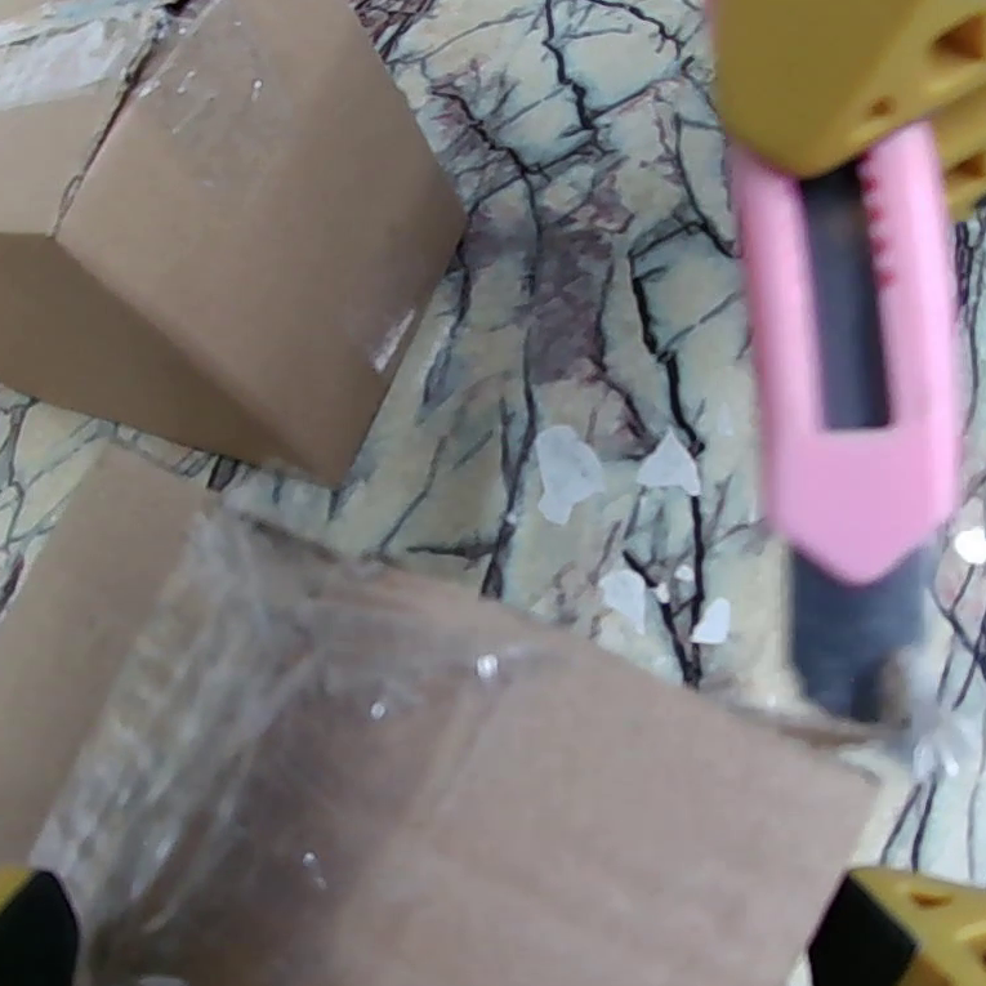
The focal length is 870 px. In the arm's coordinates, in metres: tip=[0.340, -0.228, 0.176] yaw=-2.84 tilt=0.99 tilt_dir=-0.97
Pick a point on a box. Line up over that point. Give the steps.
Box: at (464, 923)
Where the gripper would land: (398, 901)
Offset right in the picture ≈ 0.010 m
Offset up in the picture ≈ -0.002 m
Picture right, in the arm's axes = (cos(yaw), sin(yaw)) = (cos(-2.84), sin(-2.84)) = (-0.955, -0.297)
Picture up, in the arm's axes = (-sin(yaw), cos(yaw)) = (0.297, -0.955)
Move = offset right × picture right + offset up × picture up = 0.010 × (-0.955, -0.297) + (-0.002) × (0.297, -0.955) = (-0.010, -0.001) m
Goal = tip + move = (0.340, -0.228) + (-0.010, -0.001) = (0.330, -0.229) m
Distance to move = √((-0.010)² + (-0.001)²) = 0.010 m
Lined up already (within 0.02 m)? 0.010 < 0.02, so yes
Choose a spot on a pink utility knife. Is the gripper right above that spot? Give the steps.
Pink utility knife: at (848, 253)
Where the gripper would land: (398, 901)
Offset right in the picture ≈ 0.063 m
Offset up in the picture ≈ 0.068 m
Picture right, in the arm's axes = (cos(yaw), sin(yaw)) = (cos(-2.84), sin(-2.84)) = (-0.955, -0.297)
Picture up, in the arm's axes = (-sin(yaw), cos(yaw)) = (0.297, -0.955)
Move = offset right × picture right + offset up × picture up = 0.063 × (-0.955, -0.297) + 0.068 × (0.297, -0.955) = (-0.040, -0.084) m
Goal = tip + move = (0.340, -0.228) + (-0.040, -0.084) = (0.300, -0.312) m
Distance to move = √((-0.040)² + (-0.084)²) = 0.093 m
Lined up (within 0.02 m)? 0.093 ≥ 0.02, so no
